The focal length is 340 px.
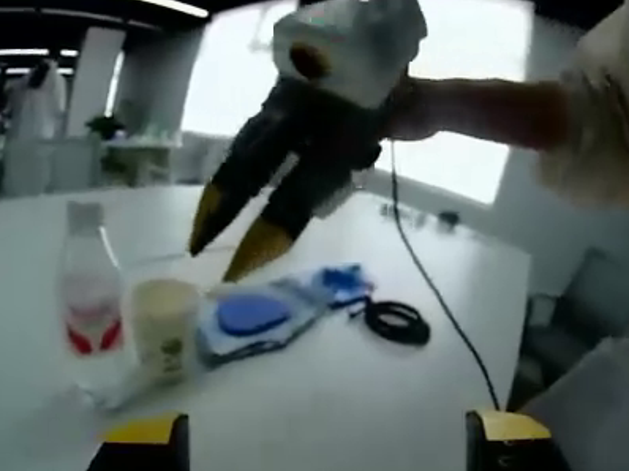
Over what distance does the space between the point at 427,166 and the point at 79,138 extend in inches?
90.55

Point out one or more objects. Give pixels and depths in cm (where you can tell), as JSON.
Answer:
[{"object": "smooth matt white table", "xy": [318, 438], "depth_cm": 25.9}, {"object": "black rubbery cable", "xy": [387, 320]}, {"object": "clear glossy plastic bottle", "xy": [92, 299]}, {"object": "matt paper-looking cup", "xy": [163, 329], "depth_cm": 26.2}]

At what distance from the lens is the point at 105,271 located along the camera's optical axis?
205 mm

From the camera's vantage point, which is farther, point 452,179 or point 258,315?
point 452,179

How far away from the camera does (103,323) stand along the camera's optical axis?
0.677 ft

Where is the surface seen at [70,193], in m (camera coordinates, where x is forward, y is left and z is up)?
(0.828, 0.744, 0.152)

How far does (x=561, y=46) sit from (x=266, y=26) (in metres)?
3.02

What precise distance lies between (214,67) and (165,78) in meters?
1.17

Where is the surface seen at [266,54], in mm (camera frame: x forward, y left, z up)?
(3362, 536, 2044)

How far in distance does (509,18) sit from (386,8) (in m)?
2.82

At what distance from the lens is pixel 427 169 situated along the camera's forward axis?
2.49 metres

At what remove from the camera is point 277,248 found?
0.20 m

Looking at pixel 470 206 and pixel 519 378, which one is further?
pixel 470 206

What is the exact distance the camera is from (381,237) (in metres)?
1.04

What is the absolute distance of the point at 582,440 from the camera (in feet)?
0.63

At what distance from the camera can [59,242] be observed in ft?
1.66

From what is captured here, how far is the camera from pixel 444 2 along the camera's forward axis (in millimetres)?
2195

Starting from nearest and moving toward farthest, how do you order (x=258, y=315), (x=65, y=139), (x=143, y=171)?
(x=258, y=315)
(x=65, y=139)
(x=143, y=171)
